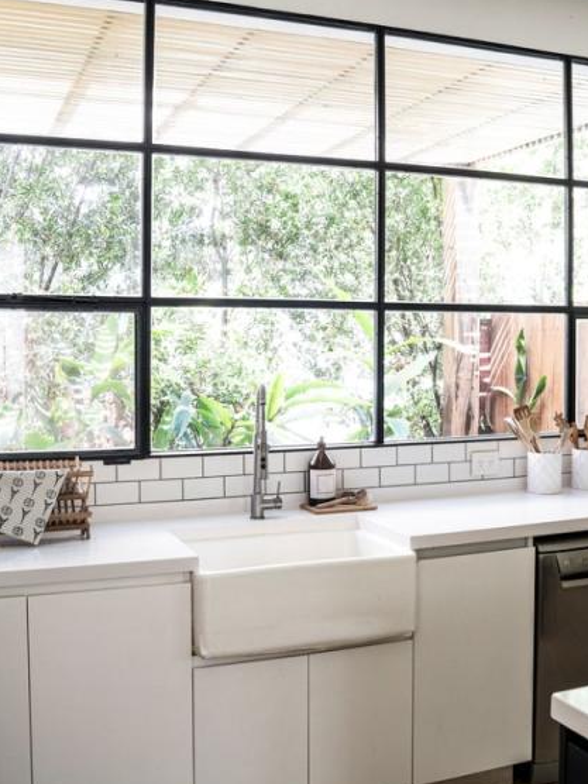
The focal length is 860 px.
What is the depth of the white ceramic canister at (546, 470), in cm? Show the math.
Edge pixels: (544, 451), (544, 494)
Actual size ≈ 17.6 cm
Size in pixels = 494 - 451 = 43 px
Depth = focal length * actual size / size in pixels = 860 * 17.6 / 43 = 352.0 cm
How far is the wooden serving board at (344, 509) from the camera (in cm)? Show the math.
Edge pixels: (303, 510), (377, 505)
Actual size ≈ 27.0 cm
Size in pixels = sqrt((377 - 303)^2 + (510 - 505)^2) = 74 px
Depth = focal length * actual size / size in pixels = 860 * 27.0 / 74 = 313.8 cm
